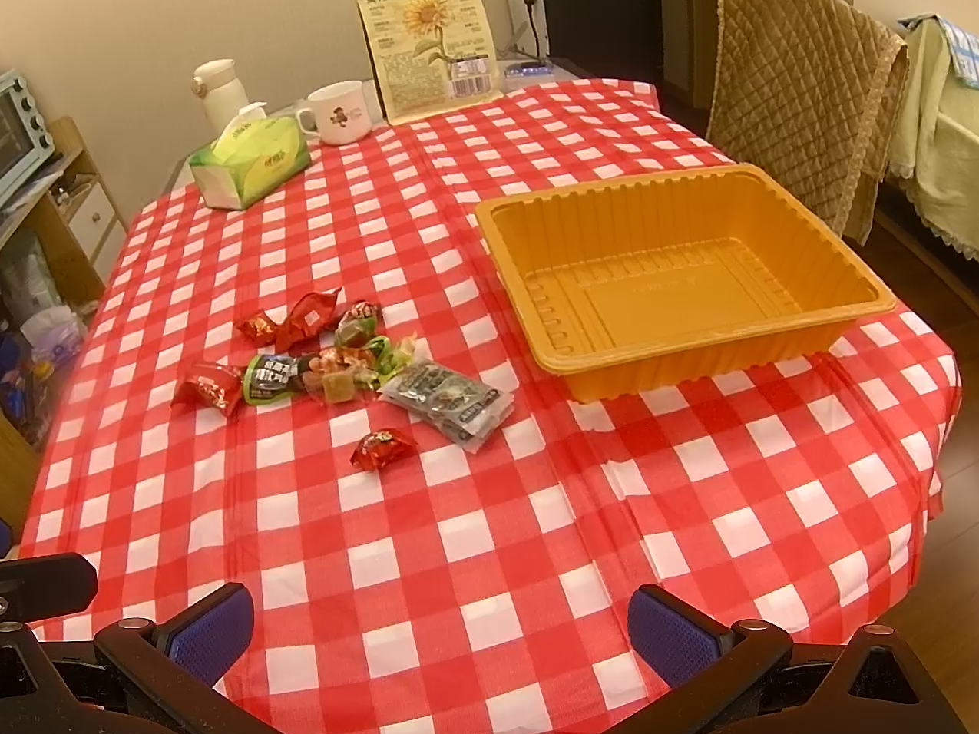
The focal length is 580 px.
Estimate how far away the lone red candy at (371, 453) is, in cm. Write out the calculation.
Real span ~ 4.2 cm
Edges: (351, 463), (409, 436)
Span in pixels = sqrt((409 - 351)**2 + (463 - 436)**2) = 64 px
Distance from the camera = focal length * real span / span in pixels = 580 * 4.2 / 64 = 38.1 cm
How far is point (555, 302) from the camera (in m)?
0.450
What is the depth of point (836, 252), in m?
0.346
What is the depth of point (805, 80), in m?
0.719
